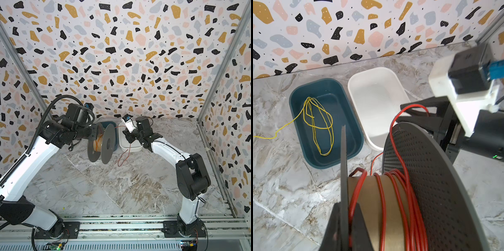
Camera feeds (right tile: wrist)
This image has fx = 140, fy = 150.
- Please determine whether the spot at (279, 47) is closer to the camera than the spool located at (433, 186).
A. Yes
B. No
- B
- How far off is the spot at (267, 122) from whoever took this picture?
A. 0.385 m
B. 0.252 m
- A
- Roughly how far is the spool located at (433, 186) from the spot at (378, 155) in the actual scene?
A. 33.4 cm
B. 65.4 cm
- A
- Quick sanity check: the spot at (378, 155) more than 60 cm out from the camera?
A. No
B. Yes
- A
